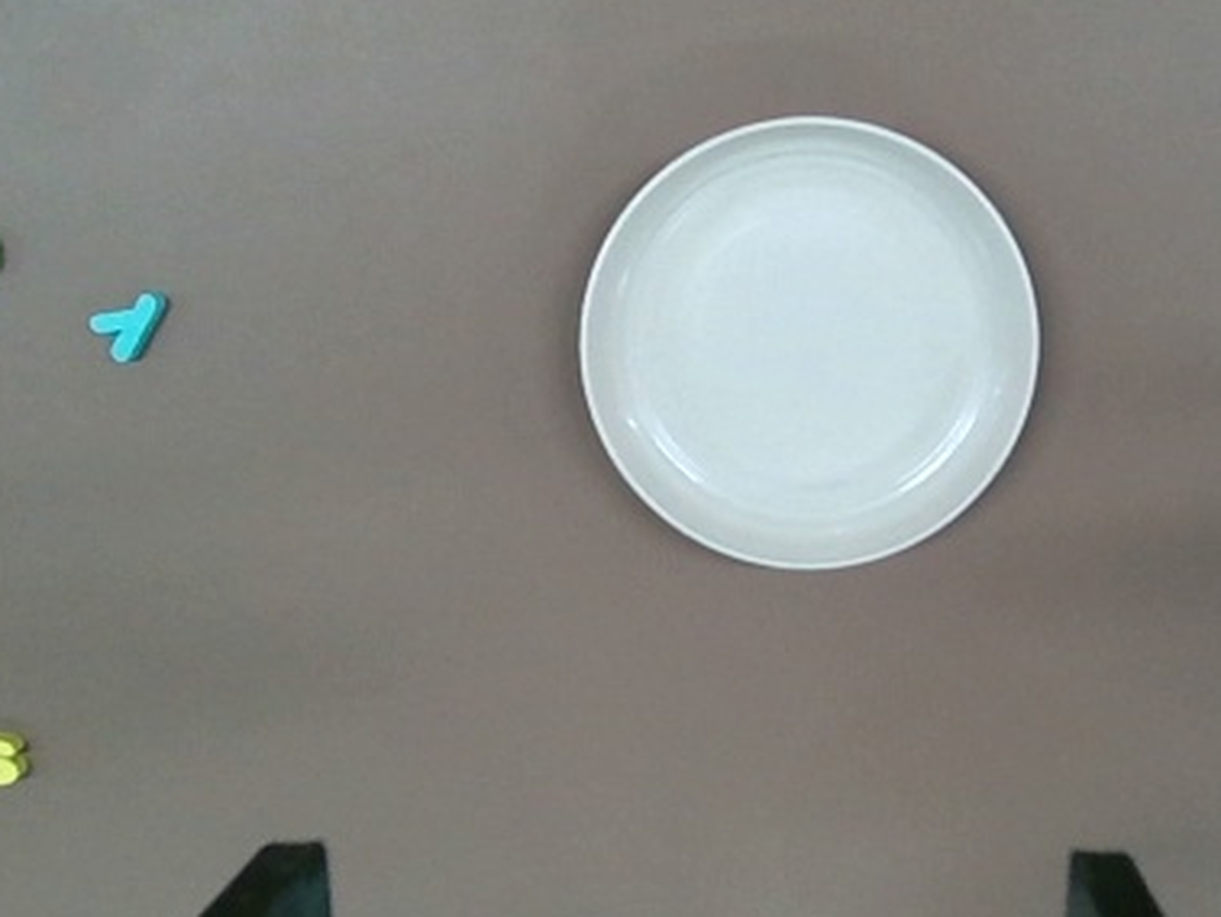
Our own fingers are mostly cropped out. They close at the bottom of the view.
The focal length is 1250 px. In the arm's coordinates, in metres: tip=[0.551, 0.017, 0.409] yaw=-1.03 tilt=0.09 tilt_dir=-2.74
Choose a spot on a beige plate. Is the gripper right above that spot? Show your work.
Beige plate: pixel (809, 343)
Where the gripper would land: (771, 372)
Error right in the picture ≈ 0.017 m
Error up in the picture ≈ 0.013 m
Picture right, in the arm's axes = (cos(yaw), sin(yaw)) = (cos(-1.03), sin(-1.03)) = (0.515, -0.857)
Picture up, in the arm's axes = (-sin(yaw), cos(yaw)) = (0.857, 0.515)
Move = error right * picture right + error up * picture up = 0.017 * (0.515, -0.857) + 0.013 * (0.857, 0.515) = (0.020, -0.008) m
Target = tip + move = (0.551, 0.017) + (0.020, -0.008) = (0.571, 0.009) m
Length of the move = sqrt(0.020^2 + (-0.008)^2) = 0.022 m
Lined up (within 0.02 m)? 0.022 >= 0.02, so no
